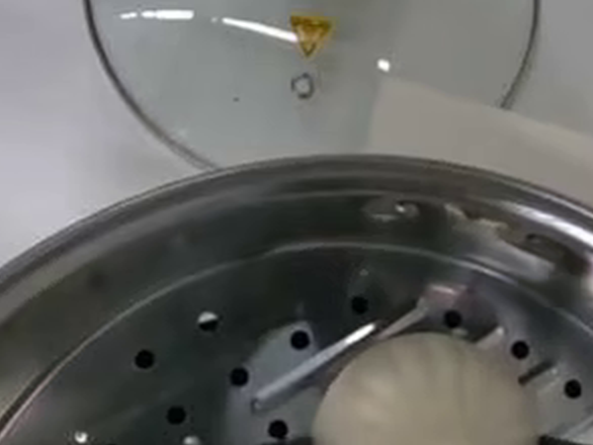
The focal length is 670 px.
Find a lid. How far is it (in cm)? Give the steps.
Location: (256, 15)
Endpoints: (96, 42), (531, 42)
Size in the image = 531 - 96 = 435 px
Physical size ≈ 27.1 cm
Depth = focal length * physical size / size in the image = 670 * 27.1 / 435 = 41.7 cm
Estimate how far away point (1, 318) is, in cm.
16.4
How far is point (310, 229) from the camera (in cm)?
23.5
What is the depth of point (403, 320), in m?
0.24
